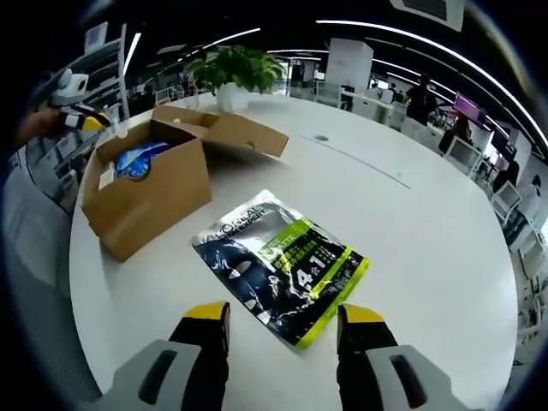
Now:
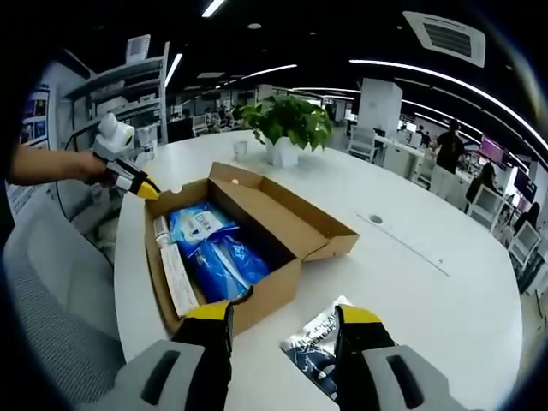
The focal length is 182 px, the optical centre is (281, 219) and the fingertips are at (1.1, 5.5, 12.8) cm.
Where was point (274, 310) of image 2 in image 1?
[192, 212]
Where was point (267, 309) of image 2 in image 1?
[182, 207]
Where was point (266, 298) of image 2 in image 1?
[174, 184]
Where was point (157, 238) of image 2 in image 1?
[103, 175]
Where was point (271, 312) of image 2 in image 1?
[189, 213]
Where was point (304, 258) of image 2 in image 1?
[204, 137]
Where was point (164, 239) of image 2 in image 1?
[108, 173]
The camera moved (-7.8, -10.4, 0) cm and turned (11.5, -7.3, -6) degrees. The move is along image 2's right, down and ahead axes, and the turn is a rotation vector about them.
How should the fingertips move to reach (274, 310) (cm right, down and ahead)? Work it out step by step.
Same point in image 1: (192, 212)
Lens distortion: too large to triangulate
Estimated depth ≈ 22.2 cm
Right of the camera ≈ -0.9 cm
Down from the camera ≈ 12.2 cm
Offset = (right, down, depth) - fingertips = (-0.9, 12.2, 22.2) - (1.1, 5.5, 12.8) = (-2.0, 6.7, 9.4) cm
Is that point where the fingertips would close? no
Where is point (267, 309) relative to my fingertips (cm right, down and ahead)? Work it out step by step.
Same point in image 1: (182, 207)
Lens distortion: too large to triangulate
Estimated depth ≈ 20.5 cm
Right of the camera ≈ -1.7 cm
Down from the camera ≈ 11.1 cm
Offset = (right, down, depth) - fingertips = (-1.7, 11.1, 20.5) - (1.1, 5.5, 12.8) = (-2.8, 5.6, 7.7) cm
Is that point where the fingertips would close? no
